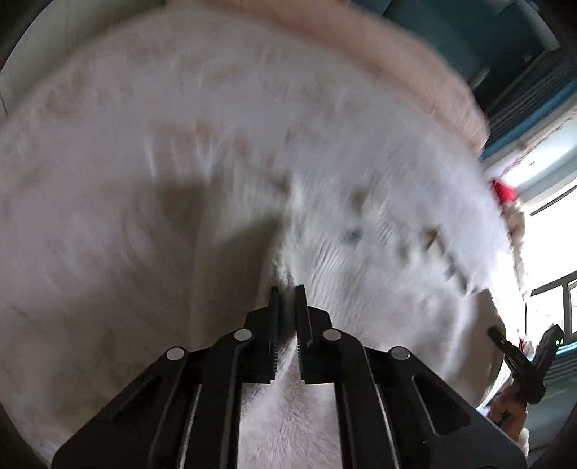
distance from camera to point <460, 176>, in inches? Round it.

22

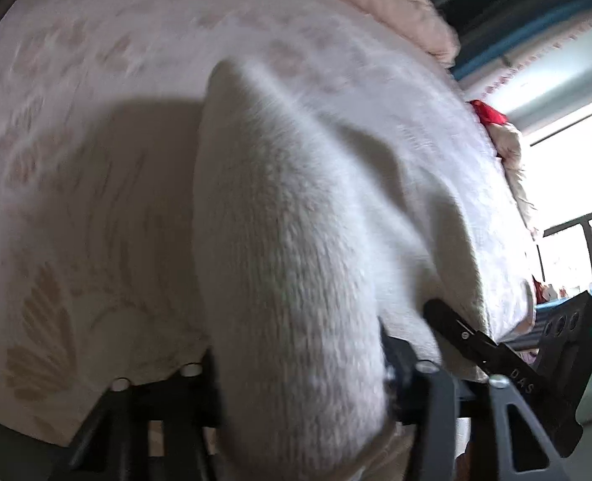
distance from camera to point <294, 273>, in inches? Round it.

3

